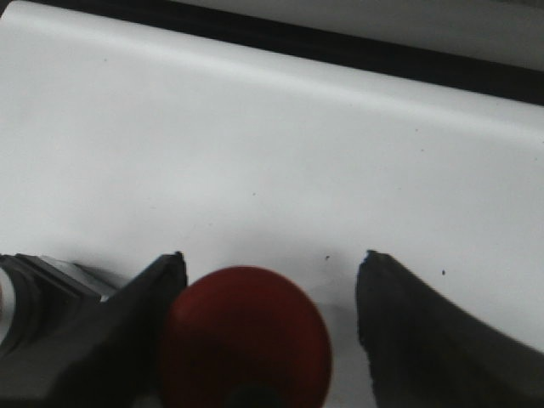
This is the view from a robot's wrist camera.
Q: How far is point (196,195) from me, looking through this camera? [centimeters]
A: 18.1 cm
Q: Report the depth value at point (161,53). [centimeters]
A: 20.5 cm
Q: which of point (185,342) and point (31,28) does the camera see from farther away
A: point (31,28)
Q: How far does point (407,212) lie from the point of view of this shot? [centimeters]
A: 16.9 cm
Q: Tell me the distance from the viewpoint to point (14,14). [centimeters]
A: 22.2 cm
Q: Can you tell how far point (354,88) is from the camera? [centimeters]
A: 18.8 cm
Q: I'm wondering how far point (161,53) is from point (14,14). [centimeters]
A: 8.8 cm
